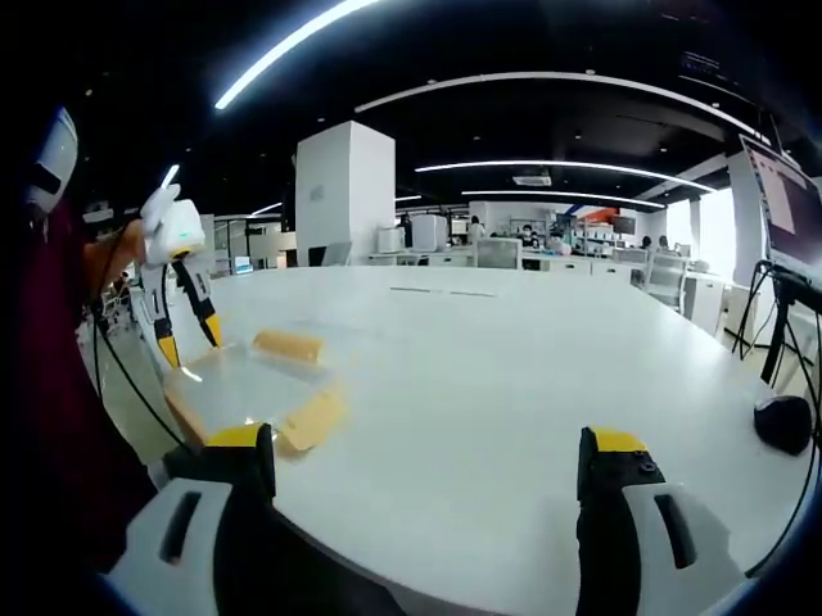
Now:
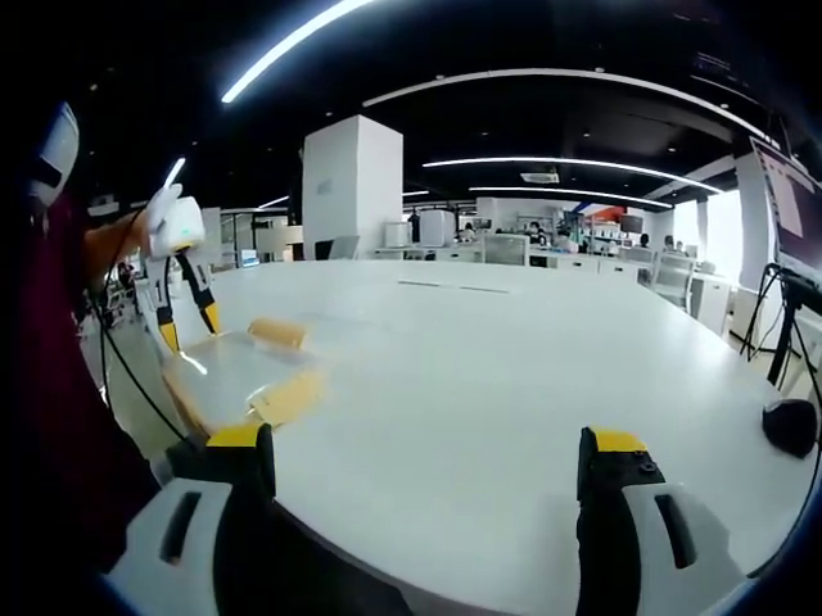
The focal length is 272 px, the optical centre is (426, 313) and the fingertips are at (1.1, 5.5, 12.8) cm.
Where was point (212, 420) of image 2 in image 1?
[214, 431]
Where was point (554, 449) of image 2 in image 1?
[552, 452]
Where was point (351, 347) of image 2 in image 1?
[348, 355]
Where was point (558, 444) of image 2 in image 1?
[556, 447]
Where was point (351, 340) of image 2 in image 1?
[348, 348]
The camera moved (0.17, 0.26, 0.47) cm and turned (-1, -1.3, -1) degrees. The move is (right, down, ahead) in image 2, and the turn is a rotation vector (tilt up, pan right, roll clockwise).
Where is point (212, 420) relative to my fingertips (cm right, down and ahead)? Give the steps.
Match in image 1: (214, 431)
Lens distortion: too large to triangulate
Depth ≈ 15.3 cm
Right of the camera ≈ -17.0 cm
Down from the camera ≈ 8.5 cm
From the fingertips = (right, down, depth) - fingertips = (-17.0, 8.5, 15.3) - (1.1, 5.5, 12.8) = (-18.1, 3.0, 2.5) cm
Between the fingers? no
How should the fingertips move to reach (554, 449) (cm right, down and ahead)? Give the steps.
Match in image 1: (552, 452)
Lens distortion: too large to triangulate
Depth ≈ 14.1 cm
Right of the camera ≈ 7.9 cm
Down from the camera ≈ 8.5 cm
From the fingertips = (right, down, depth) - fingertips = (7.9, 8.5, 14.1) - (1.1, 5.5, 12.8) = (6.8, 3.0, 1.3) cm
Between the fingers? no
